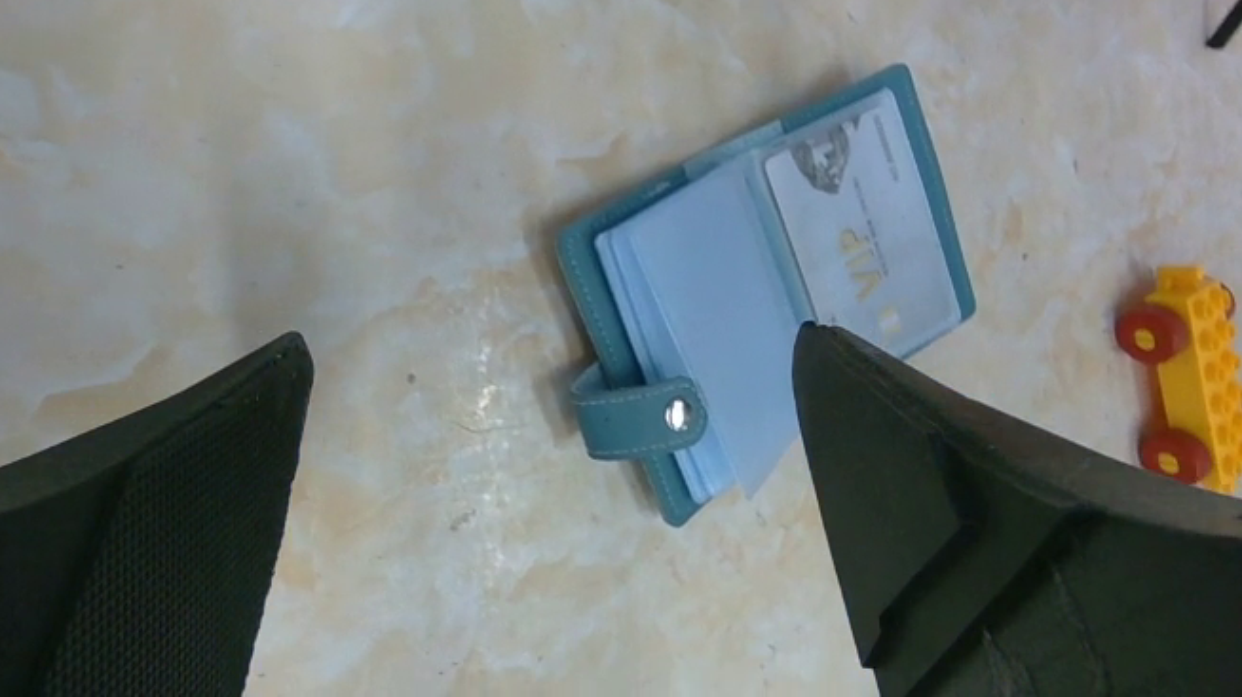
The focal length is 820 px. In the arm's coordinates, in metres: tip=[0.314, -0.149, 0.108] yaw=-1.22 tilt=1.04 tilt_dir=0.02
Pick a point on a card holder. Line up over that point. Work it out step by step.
Card holder: at (631, 411)
Where the gripper would land: (404, 335)
Offset right in the picture ≈ 0.061 m
Offset up in the picture ≈ -0.022 m
Picture right, in the arm's axes = (cos(yaw), sin(yaw)) = (cos(-1.22), sin(-1.22)) = (0.344, -0.939)
Picture up, in the arm's axes = (-sin(yaw), cos(yaw)) = (0.939, 0.344)
Move = offset right × picture right + offset up × picture up = 0.061 × (0.344, -0.939) + (-0.022) × (0.939, 0.344) = (0.000, -0.065) m
Target = tip + move = (0.314, -0.149) + (0.000, -0.065) = (0.314, -0.214) m
Length of the move = √(0.000² + (-0.065)²) = 0.065 m
Lined up before moving (within 0.02 m)? 0.065 ≥ 0.02, so no
